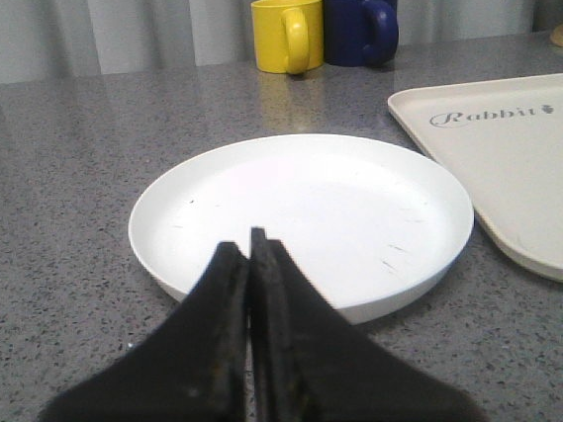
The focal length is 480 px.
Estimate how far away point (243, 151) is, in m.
0.357
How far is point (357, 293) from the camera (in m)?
0.224
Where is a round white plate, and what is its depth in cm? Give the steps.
Position in the image: (372, 219)
Opposite edges: (136, 201), (465, 244)
Size in the image = √((465 − 136)² + (244 − 201)²) = 332 px
True size ≈ 17.9 cm
Distance = focal length × true size ÷ size in the image = 480 × 17.9 ÷ 332 = 25.9 cm
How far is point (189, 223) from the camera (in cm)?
29.7
